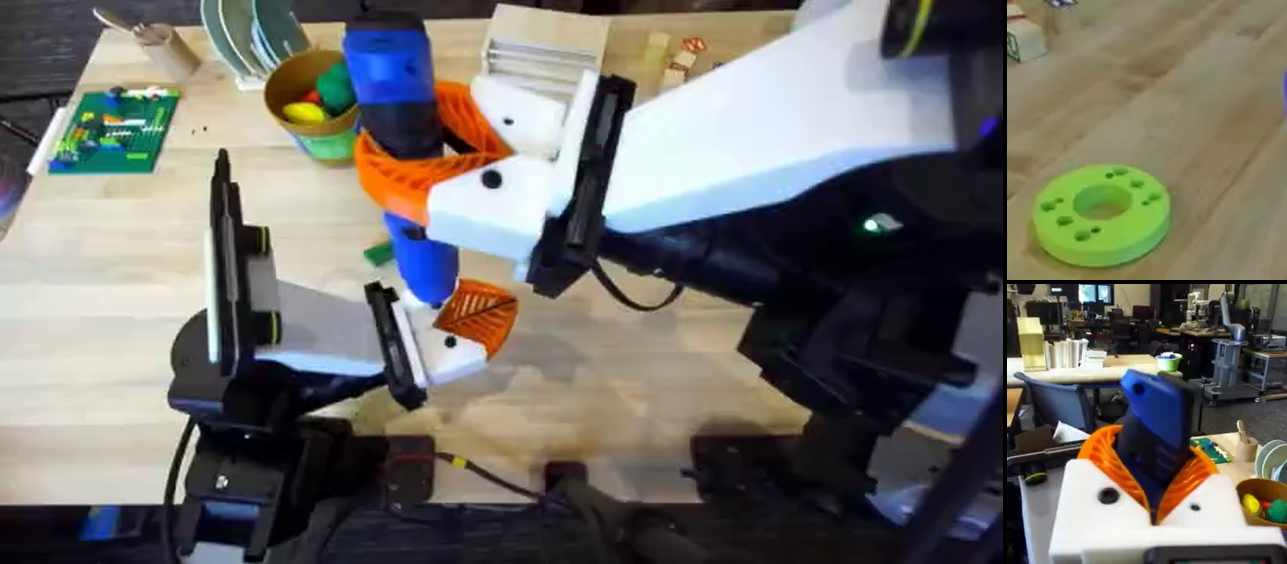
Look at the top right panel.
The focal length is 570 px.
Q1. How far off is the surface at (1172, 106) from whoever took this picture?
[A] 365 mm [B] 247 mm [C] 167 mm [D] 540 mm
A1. D

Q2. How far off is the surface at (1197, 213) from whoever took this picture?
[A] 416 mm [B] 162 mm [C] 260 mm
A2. A

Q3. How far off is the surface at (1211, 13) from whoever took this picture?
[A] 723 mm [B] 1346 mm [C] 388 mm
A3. A

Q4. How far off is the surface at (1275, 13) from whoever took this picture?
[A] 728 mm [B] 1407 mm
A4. A

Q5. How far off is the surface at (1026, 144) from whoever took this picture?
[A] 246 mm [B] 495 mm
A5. B

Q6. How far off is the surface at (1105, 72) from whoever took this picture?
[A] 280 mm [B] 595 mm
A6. B

